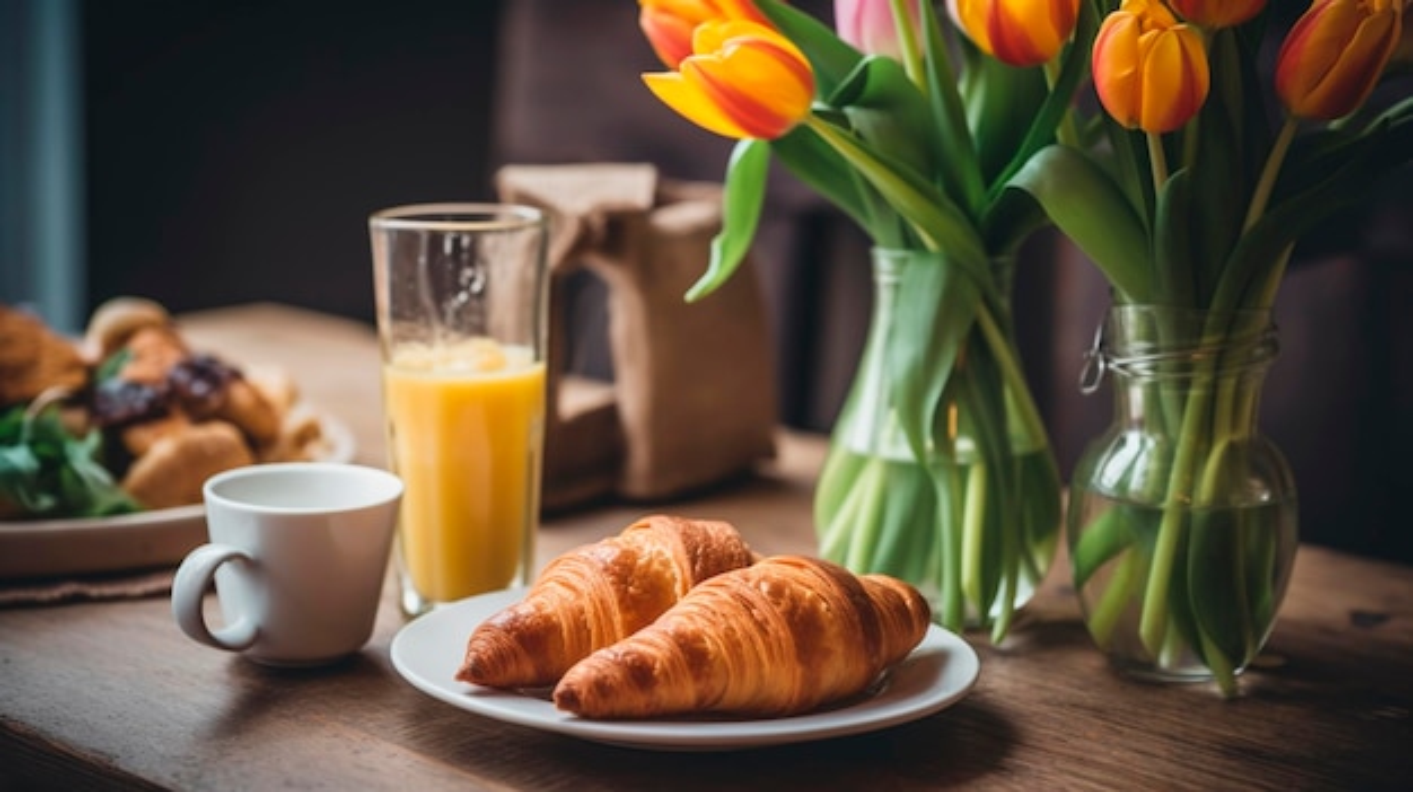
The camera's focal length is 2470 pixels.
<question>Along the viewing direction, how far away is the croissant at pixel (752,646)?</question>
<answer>88.0 centimetres</answer>
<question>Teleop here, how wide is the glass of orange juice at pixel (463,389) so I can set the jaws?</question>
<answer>6.9 centimetres</answer>
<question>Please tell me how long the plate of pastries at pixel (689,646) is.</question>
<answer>21.2 centimetres</answer>
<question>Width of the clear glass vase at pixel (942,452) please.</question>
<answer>9.3 centimetres</answer>
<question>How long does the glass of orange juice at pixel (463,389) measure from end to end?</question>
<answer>17.1 centimetres</answer>
